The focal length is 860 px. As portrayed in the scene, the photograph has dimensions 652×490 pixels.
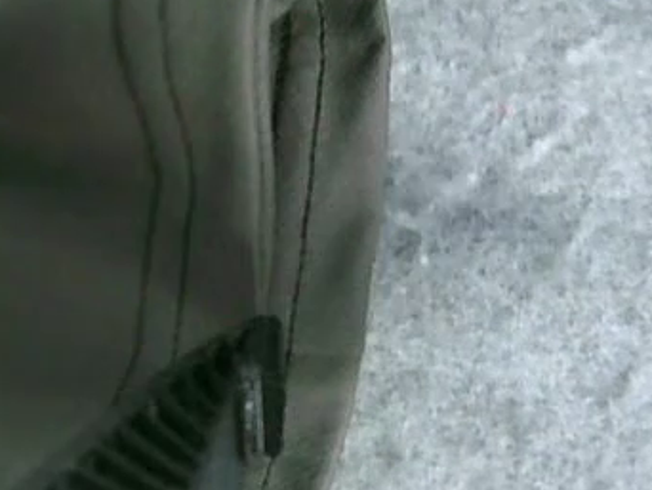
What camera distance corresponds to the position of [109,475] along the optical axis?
0.310 ft

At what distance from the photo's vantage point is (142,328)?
14.2 cm

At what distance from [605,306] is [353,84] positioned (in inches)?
2.38

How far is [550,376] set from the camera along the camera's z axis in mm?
156

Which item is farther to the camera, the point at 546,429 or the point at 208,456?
the point at 546,429

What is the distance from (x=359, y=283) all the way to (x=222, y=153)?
0.102ft

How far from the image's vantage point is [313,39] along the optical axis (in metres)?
0.140

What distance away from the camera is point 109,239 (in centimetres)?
14.1

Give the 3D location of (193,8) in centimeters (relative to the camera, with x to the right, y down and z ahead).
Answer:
(-2.0, -3.6, 13.0)

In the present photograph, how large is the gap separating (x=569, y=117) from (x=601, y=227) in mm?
21

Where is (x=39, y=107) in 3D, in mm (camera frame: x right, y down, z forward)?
(-44, -21, 135)

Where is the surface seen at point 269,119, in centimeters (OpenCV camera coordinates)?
(-0.9, -1.9, 13.3)

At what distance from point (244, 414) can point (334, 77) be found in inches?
2.23

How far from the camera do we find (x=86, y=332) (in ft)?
0.468

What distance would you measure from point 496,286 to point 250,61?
6.2 centimetres

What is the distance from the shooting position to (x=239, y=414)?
11.4 centimetres

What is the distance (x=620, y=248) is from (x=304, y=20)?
0.069 meters

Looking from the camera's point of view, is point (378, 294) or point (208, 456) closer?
point (208, 456)

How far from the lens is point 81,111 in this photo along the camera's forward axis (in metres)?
0.135

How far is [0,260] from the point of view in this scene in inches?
5.58

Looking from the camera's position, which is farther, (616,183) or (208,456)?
(616,183)
